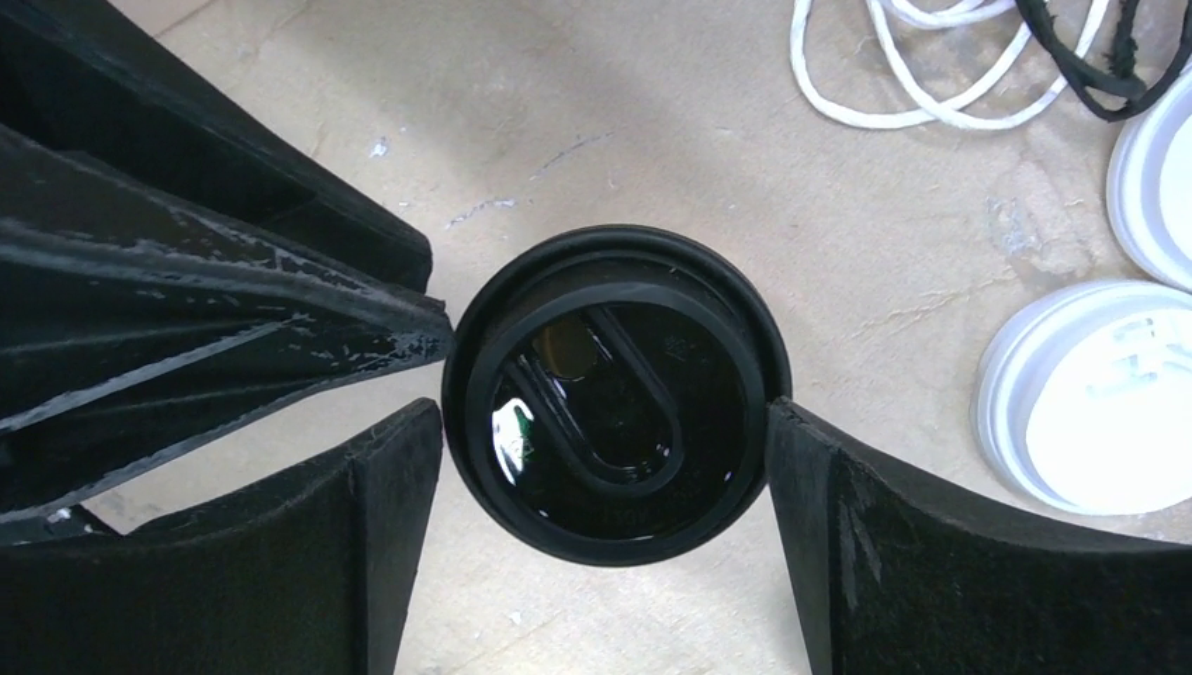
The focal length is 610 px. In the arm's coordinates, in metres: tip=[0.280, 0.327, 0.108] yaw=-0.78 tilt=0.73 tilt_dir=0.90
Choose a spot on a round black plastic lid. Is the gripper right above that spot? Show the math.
Round black plastic lid: pixel (619, 371)
Where the gripper would land: (600, 409)
Error right in the image ≈ 0.005 m
Error up in the image ≈ 0.012 m
Image right, in the arm's axes = (cos(yaw), sin(yaw)) = (cos(-0.78), sin(-0.78)) = (0.711, -0.703)
Image up, in the arm's axes = (-sin(yaw), cos(yaw)) = (0.703, 0.711)
Move = error right × image right + error up × image up = 0.005 × (0.711, -0.703) + 0.012 × (0.703, 0.711) = (0.012, 0.005) m
Target = tip + move = (0.280, 0.327) + (0.012, 0.005) = (0.292, 0.332) m
Distance to move = √(0.012² + 0.005²) = 0.013 m
Lined up (within 0.02 m)? 0.013 < 0.02, so yes
